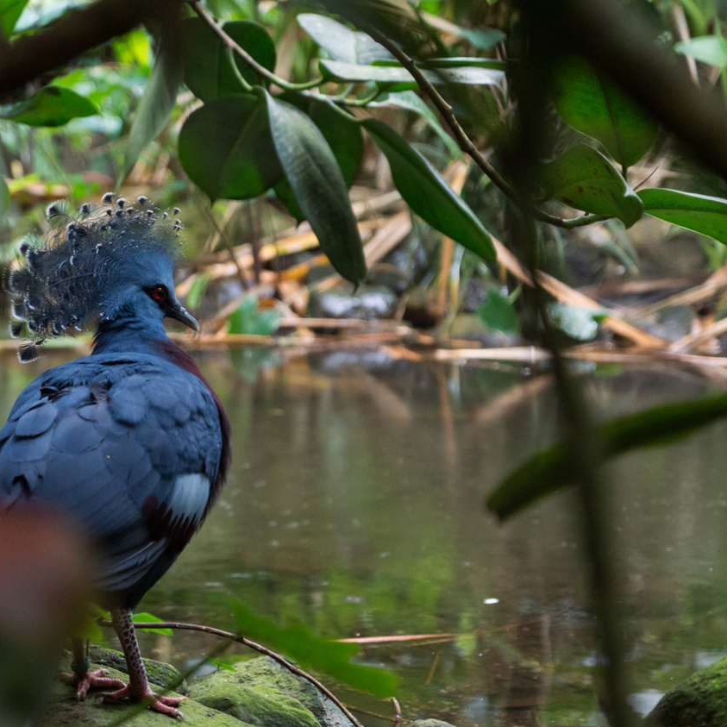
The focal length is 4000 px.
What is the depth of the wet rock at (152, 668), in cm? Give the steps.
Edges: (92, 665), (182, 689)
Actual size ~ 9.1 cm
Size in the image = sqrt((182 - 92)**2 + (689 - 665)**2) = 93 px
Depth = focal length * actual size / size in the image = 4000 * 9.1 / 93 = 391.4 cm
